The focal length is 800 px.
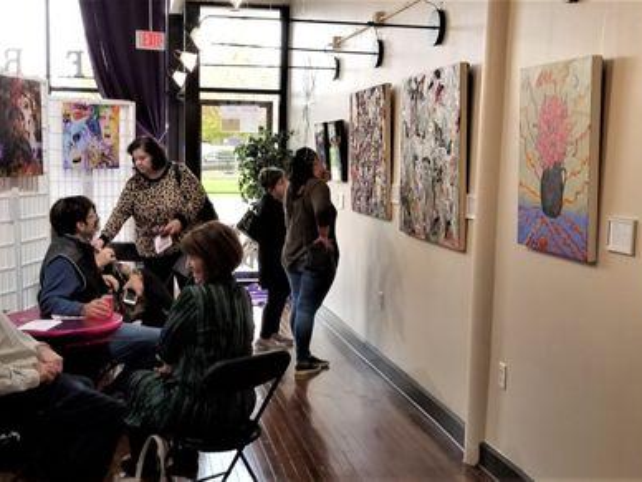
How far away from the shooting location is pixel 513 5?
3553 millimetres

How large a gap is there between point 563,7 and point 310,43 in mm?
4805

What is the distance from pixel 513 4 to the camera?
3553 mm

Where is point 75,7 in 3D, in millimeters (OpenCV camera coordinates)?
(-2586, -2461, 8546)

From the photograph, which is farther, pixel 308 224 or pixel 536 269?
pixel 308 224

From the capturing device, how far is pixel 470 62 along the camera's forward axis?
4.08 meters

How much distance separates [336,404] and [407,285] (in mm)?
896

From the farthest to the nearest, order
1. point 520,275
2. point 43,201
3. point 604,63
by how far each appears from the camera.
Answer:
point 43,201 > point 520,275 > point 604,63

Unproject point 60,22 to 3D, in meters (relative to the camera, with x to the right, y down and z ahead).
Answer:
(-2.74, -2.30, 8.55)

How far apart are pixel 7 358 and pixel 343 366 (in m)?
3.07

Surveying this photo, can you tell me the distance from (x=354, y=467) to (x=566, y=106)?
77.8 inches

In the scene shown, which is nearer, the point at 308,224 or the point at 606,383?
the point at 606,383

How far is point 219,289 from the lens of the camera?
296cm

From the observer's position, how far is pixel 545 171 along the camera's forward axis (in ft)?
10.5

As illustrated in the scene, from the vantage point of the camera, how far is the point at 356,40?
611 centimetres

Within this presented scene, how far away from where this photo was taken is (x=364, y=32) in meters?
5.87

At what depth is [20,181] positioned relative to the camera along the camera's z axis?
4.50m

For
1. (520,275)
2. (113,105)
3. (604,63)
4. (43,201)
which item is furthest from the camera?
(113,105)

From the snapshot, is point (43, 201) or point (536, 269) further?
point (43, 201)

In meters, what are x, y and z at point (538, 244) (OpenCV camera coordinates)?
(0.90, 0.01, 3.27)

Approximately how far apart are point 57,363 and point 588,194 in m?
2.13

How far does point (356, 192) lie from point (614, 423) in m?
3.58

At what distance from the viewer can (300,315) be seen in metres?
5.56
